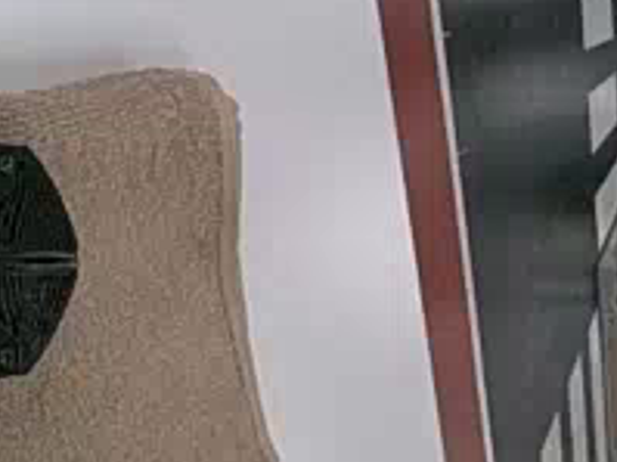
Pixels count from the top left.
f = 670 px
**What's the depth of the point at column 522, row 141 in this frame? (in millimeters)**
Approx. 4126 millimeters

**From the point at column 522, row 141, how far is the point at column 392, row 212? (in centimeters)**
Approx. 389.0 centimeters

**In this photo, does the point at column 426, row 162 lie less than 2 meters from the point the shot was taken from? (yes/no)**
No

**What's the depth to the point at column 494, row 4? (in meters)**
Approx. 3.700 meters

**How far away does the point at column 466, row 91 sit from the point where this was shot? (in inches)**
Approx. 128.3 inches

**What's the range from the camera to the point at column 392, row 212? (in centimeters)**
Approx. 47.7 centimeters

